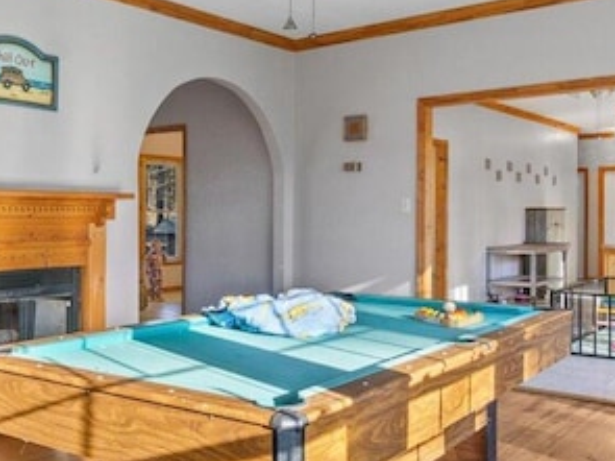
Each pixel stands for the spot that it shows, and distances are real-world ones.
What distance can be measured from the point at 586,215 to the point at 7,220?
32.3ft

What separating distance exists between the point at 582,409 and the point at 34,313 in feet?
11.0

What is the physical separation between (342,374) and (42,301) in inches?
105

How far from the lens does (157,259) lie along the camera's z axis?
1000 cm

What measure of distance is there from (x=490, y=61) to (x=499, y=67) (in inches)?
3.1

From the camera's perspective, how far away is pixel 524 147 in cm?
960

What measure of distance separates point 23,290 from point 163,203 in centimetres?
645

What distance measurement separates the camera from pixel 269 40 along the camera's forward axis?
598 cm

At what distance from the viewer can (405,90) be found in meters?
5.68

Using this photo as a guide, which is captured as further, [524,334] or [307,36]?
[307,36]

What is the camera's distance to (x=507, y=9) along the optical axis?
514 cm

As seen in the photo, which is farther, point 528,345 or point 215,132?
point 215,132

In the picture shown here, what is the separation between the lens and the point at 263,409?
5.88 ft

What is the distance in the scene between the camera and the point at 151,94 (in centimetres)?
507

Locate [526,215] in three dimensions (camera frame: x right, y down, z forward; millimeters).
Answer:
(2778, -183, 9734)

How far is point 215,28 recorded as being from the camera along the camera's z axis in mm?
5530

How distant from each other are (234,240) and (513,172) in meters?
4.19

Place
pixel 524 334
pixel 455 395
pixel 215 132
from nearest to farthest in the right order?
pixel 455 395 → pixel 524 334 → pixel 215 132

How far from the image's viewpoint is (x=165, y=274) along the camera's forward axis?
1045cm

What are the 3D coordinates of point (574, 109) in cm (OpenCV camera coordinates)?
(329, -149, 951)

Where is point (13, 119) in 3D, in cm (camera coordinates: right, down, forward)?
(-169, -63, 424)

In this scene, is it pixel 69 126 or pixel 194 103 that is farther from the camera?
pixel 194 103

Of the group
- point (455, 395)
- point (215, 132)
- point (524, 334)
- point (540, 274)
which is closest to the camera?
point (455, 395)
